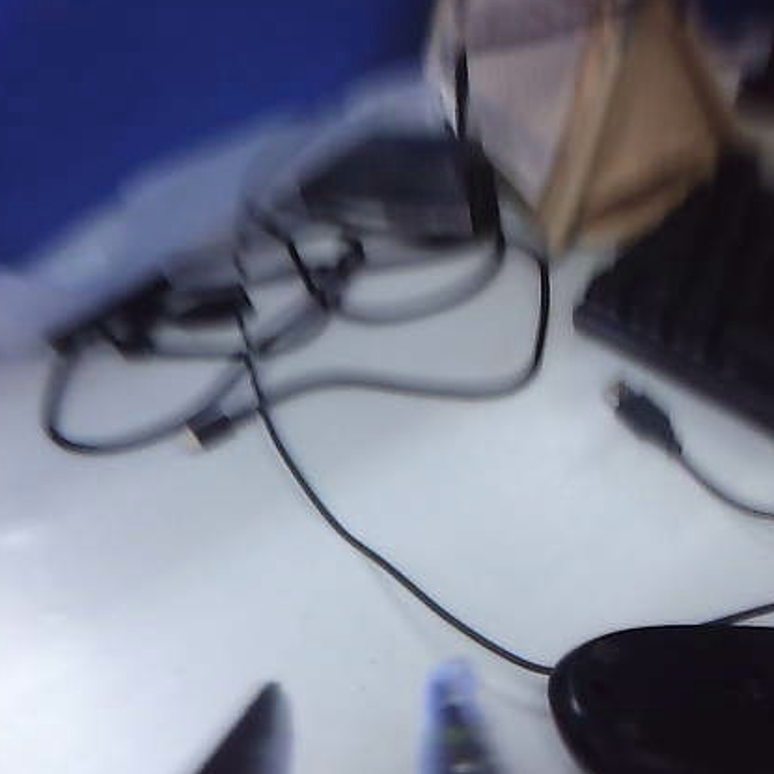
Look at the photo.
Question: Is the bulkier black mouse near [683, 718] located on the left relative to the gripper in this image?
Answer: no

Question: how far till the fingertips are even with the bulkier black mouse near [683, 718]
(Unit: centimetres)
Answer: The bulkier black mouse near [683, 718]: 9.1 cm.

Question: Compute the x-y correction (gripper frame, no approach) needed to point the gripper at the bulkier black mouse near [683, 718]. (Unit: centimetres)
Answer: Go 7.7 cm right and 12.9 cm down.

